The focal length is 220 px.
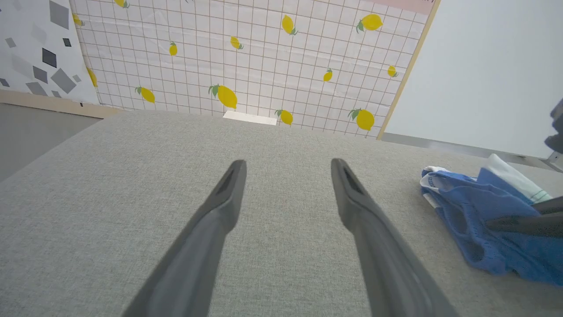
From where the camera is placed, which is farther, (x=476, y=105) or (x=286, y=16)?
(x=476, y=105)

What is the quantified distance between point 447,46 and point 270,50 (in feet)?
2.467

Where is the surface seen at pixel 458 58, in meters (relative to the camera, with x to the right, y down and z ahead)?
(0.775, -0.399, 0.902)

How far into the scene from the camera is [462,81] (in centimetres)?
95.4

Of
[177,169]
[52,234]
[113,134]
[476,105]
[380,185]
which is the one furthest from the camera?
[476,105]

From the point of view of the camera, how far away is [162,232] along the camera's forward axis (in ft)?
0.633

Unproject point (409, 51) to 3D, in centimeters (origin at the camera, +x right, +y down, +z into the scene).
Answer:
(46.4, -35.4, 75.7)

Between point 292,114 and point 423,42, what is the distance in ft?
1.763

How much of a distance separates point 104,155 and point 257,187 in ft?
0.677

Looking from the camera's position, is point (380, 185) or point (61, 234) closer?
point (61, 234)

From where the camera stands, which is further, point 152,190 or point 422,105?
point 422,105

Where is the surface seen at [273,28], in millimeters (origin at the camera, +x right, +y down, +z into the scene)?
(-24, -422, 737)

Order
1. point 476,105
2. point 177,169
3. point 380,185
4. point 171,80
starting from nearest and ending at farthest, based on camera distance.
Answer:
1. point 177,169
2. point 380,185
3. point 171,80
4. point 476,105

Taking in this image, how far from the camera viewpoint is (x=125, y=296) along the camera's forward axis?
14.8cm

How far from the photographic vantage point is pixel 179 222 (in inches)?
7.99

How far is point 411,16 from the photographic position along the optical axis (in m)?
0.700

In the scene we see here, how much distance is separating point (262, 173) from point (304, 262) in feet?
0.398

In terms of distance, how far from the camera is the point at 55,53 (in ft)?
2.650

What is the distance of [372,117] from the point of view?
0.898 metres

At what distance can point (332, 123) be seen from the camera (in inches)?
36.43

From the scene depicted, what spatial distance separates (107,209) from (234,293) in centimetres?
15.2

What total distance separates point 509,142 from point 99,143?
1.712 metres

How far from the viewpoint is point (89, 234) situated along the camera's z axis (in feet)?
0.597
